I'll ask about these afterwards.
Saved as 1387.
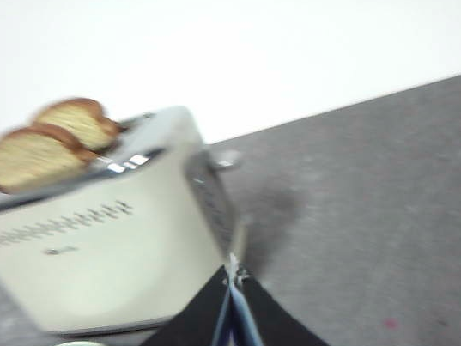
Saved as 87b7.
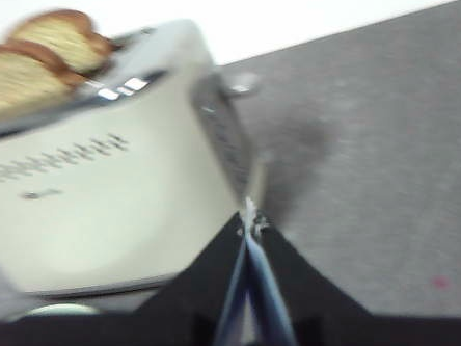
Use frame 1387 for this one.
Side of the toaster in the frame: left.
